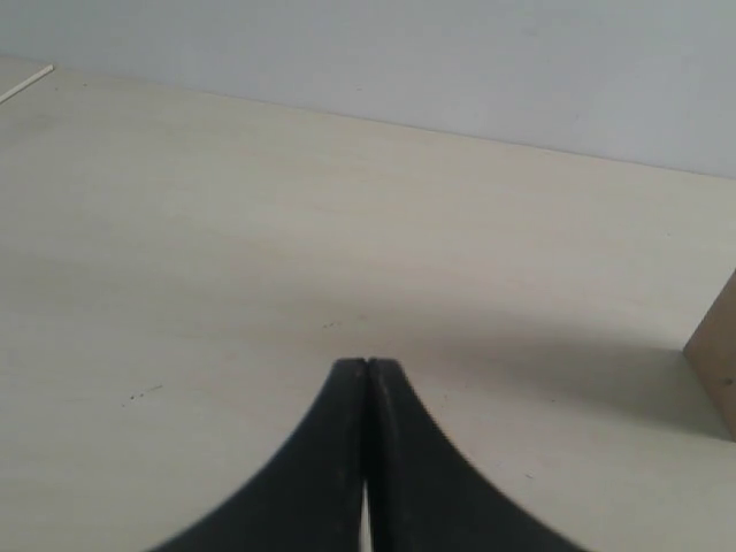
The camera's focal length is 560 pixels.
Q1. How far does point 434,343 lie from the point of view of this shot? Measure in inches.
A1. Its depth is about 14.9 in.

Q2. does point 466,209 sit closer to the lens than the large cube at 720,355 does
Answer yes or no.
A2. no

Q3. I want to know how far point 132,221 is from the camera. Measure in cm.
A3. The depth is 43.8 cm.

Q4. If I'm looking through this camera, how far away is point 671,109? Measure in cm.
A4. The depth is 63.1 cm.

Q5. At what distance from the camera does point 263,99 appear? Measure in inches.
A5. It's 25.8 in away.

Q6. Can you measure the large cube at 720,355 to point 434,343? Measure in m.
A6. My estimate is 0.186 m.

